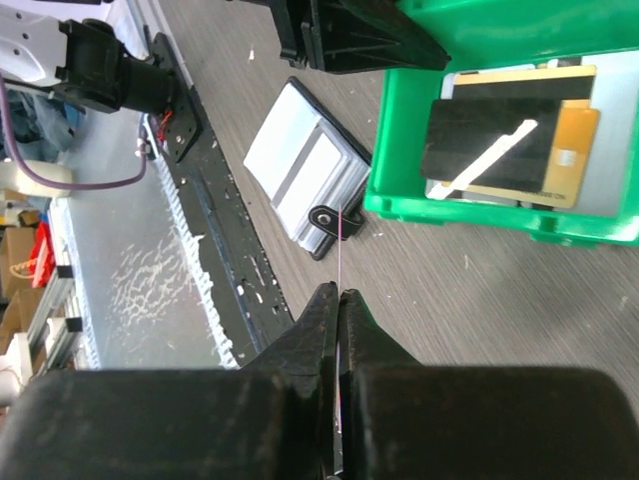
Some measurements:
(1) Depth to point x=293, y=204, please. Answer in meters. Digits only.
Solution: 0.390
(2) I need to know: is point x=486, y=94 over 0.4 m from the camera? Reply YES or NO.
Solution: NO
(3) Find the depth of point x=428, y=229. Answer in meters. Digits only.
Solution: 0.312
